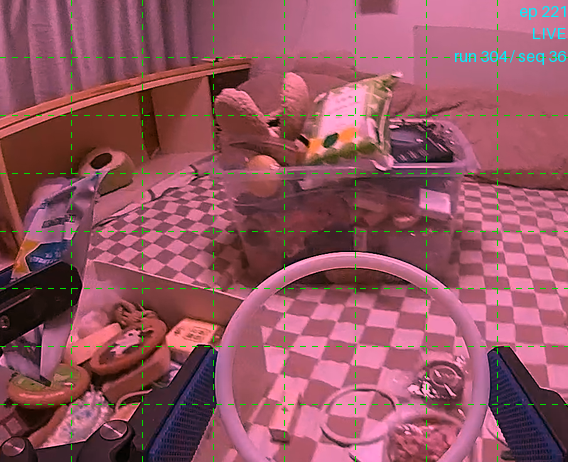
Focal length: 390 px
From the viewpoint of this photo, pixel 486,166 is 856 millimeters away.
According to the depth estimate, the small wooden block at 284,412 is 353 millimeters from the camera.
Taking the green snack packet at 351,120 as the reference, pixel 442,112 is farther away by 475 millimeters.
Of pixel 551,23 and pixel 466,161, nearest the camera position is pixel 466,161.
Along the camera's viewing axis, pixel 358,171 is 478 millimeters out.
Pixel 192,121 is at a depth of 1191 millimeters.
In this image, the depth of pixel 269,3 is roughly 1256 millimeters.
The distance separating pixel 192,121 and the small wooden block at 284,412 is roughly 1032 millimeters.
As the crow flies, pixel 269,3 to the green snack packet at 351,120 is 1043 millimeters.
